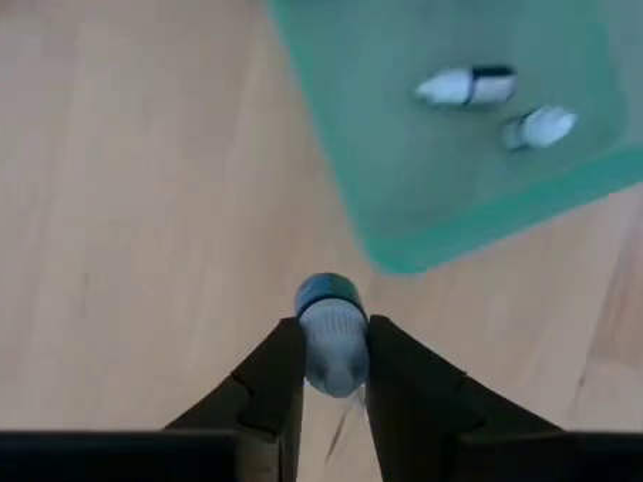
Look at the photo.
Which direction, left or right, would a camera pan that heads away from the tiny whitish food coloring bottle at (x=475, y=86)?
left
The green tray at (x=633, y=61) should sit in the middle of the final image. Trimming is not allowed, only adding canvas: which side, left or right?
right
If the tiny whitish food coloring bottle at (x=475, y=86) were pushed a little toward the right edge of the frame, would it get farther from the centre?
yes
